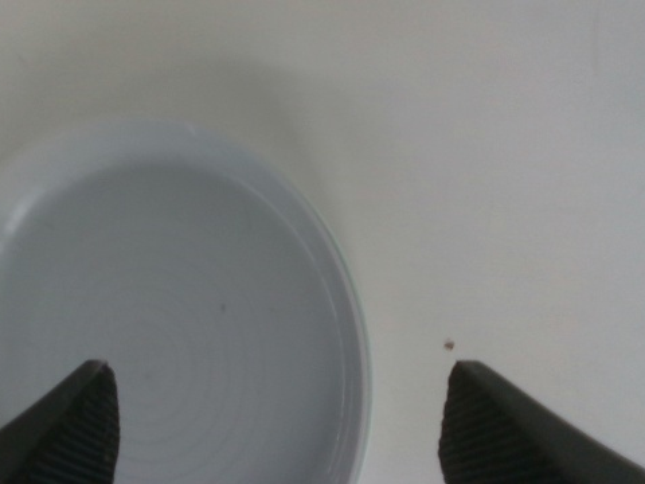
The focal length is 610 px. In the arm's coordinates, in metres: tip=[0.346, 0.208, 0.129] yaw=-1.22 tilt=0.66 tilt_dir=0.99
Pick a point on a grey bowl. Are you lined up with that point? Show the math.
Grey bowl: at (145, 257)
Going straight down, the gripper lands at: (398, 375)
Error right in the picture: about -0.094 m
Error up in the picture: about 0.044 m
Picture right, in the arm's axes = (cos(yaw), sin(yaw)) = (cos(-1.22), sin(-1.22)) = (0.344, -0.939)
Picture up, in the arm's axes = (-sin(yaw), cos(yaw)) = (0.939, 0.344)
Move = error right * picture right + error up * picture up = -0.094 * (0.344, -0.939) + 0.044 * (0.939, 0.344) = (0.009, 0.103) m
Target = tip + move = (0.346, 0.208) + (0.009, 0.103) = (0.355, 0.311) m
Distance to move = sqrt(0.009^2 + 0.103^2) = 0.103 m
Lined up (within 0.02 m)? 0.103 >= 0.02, so no
